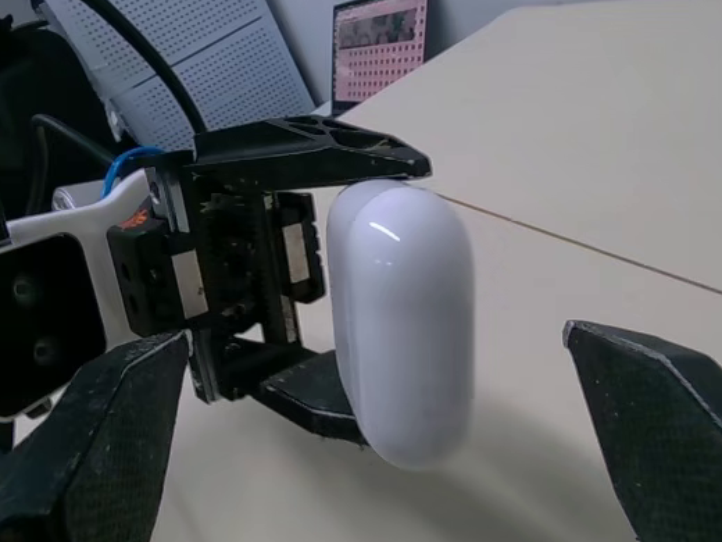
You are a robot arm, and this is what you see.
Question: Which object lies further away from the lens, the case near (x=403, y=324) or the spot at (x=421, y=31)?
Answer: The spot at (x=421, y=31) sits farther back.

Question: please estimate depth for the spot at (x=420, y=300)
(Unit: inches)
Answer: It's roughly 3.5 inches from the lens.

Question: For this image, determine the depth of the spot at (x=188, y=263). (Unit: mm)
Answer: It's 156 millimetres away.

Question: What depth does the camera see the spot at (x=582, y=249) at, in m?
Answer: 0.347 metres from the camera.

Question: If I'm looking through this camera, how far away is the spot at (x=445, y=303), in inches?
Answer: The depth is 3.5 inches.

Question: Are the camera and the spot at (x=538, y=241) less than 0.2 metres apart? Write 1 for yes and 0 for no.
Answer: 0

